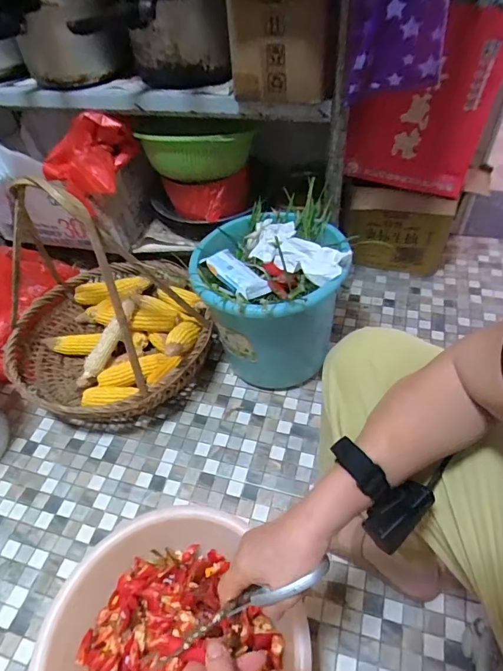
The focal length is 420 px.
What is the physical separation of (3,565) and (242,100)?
3.106 feet

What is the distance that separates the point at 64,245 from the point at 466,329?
1.049 meters

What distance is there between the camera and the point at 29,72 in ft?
2.976

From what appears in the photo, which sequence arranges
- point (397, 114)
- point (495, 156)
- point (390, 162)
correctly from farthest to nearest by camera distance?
point (495, 156) > point (390, 162) > point (397, 114)

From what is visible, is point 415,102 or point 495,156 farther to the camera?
point 495,156

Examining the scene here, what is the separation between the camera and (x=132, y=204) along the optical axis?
109.3 centimetres

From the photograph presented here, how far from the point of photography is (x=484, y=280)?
1113mm

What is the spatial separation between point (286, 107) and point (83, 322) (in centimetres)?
68.1

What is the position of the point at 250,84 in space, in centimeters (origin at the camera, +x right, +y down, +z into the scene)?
(-0.3, -45.9, 77.2)

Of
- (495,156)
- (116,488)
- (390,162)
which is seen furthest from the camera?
(495,156)

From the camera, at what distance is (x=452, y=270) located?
1.143 metres

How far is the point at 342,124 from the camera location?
81.6 cm

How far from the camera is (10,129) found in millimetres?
1170

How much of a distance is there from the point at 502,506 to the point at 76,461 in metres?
0.749

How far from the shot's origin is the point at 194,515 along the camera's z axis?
0.658 metres

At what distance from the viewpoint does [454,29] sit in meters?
0.795

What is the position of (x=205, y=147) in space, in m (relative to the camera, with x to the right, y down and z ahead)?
(-0.099, -0.410, 0.919)

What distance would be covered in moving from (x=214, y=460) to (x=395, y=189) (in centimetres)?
71.9

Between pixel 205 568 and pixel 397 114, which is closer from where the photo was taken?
pixel 205 568

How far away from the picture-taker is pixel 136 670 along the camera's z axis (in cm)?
56.8

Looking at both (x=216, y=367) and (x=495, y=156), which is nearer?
(x=216, y=367)

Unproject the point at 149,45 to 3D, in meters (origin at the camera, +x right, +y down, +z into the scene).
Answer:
(-0.196, -0.554, 0.807)

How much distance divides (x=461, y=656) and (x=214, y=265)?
2.372 ft
